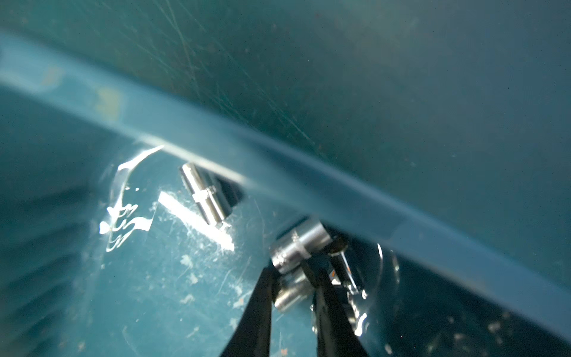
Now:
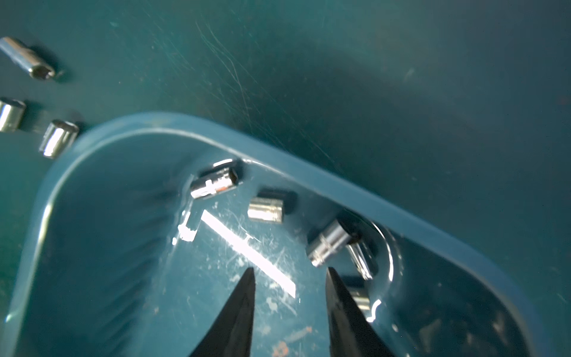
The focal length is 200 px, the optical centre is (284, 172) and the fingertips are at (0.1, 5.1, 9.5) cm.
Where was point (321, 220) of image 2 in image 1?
[296, 212]
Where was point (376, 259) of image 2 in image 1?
[364, 270]
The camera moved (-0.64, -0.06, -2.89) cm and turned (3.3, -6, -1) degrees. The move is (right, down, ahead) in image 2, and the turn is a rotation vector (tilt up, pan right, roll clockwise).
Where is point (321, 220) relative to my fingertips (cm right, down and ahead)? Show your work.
Match in image 1: (296, 212)
Lens distortion: small
With the camera's turn undone = (296, 212) rotated by (-3.3, 6, 1) degrees = (317, 225)
Shift in y = 225 - 220 = 5 px, too small to triangulate
Depth ≈ 11.6 cm
Right of the camera ≈ 2.2 cm
Down from the camera ≈ 2.6 cm
From the fingertips = (right, down, depth) - fingertips = (2.2, 2.6, 11.6) - (0.1, 5.1, 9.5) = (2.1, -2.5, 2.1) cm
Between the fingers? no
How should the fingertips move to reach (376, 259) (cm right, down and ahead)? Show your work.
Match in image 1: (364, 270)
Lens distortion: small
With the camera's turn undone = (364, 270) rotated by (-3.3, 6, 1) degrees = (391, 292)
Shift in y = 292 - 259 = 33 px
Pixels from centre = 292 - 172 = 120 px
Depth = (focal length · move down - pixels from centre · move ahead) / shift = (200 · (-0.06) - 120 · (-2.89)) / 33 = (-12 - (-346.8)) / 33 = 334.8 / 33 = 10.1 cm
Right of the camera ≈ 4.7 cm
Down from the camera ≈ 4.1 cm
From the fingertips = (right, down, depth) - fingertips = (4.7, 4.1, 10.1) - (0.1, 5.1, 9.5) = (4.6, -1.0, 0.6) cm
Between the fingers? maybe
